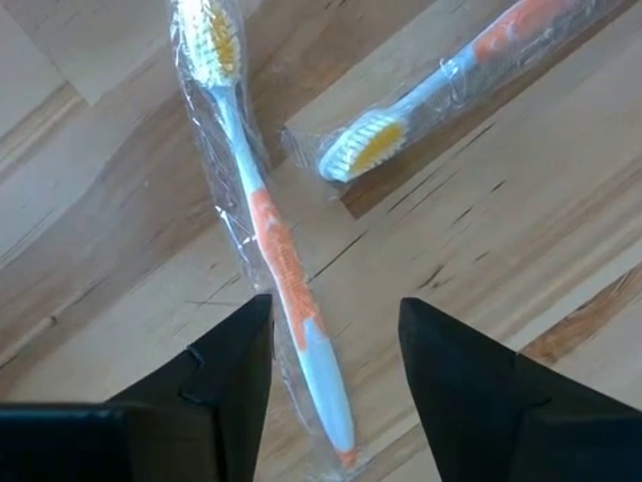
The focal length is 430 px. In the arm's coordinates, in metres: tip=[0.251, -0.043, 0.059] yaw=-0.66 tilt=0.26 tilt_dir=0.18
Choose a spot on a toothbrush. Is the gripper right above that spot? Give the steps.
Toothbrush: pixel (209, 35)
Spot straight below the gripper: (298, 275)
Gap right in the picture ≈ -0.029 m
Gap up in the picture ≈ 0.077 m
Picture right, in the arm's axes = (cos(yaw), sin(yaw)) = (cos(-0.66), sin(-0.66)) = (0.790, -0.613)
Picture up, in the arm's axes = (-sin(yaw), cos(yaw)) = (0.613, 0.790)
Move = gap right × picture right + gap up × picture up = -0.029 × (0.790, -0.613) + 0.077 × (0.613, 0.790) = (0.024, 0.079) m
New position = tip + move = (0.251, -0.043) + (0.024, 0.079) = (0.275, 0.036) m
Length of the move = √(0.024² + 0.079²) = 0.083 m
Lined up (within 0.02 m)? 0.083 ≥ 0.02, so no
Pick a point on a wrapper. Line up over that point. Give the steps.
Wrapper: pixel (539, 24)
Spot straight below the gripper: (298, 275)
Gap right in the picture ≈ 0.089 m
Gap up in the picture ≈ 0.089 m
Picture right, in the arm's axes = (cos(yaw), sin(yaw)) = (cos(-0.66), sin(-0.66)) = (0.790, -0.613)
Picture up, in the arm's axes = (-sin(yaw), cos(yaw)) = (0.613, 0.790)
Move = gap right × picture right + gap up × picture up = 0.089 × (0.790, -0.613) + 0.089 × (0.613, 0.790) = (0.125, 0.016) m
New position = tip + move = (0.251, -0.043) + (0.125, 0.016) = (0.376, -0.027) m
Length of the move = √(0.125² + 0.016²) = 0.126 m
Lined up before moving (within 0.02 m)? 0.126 ≥ 0.02, so no
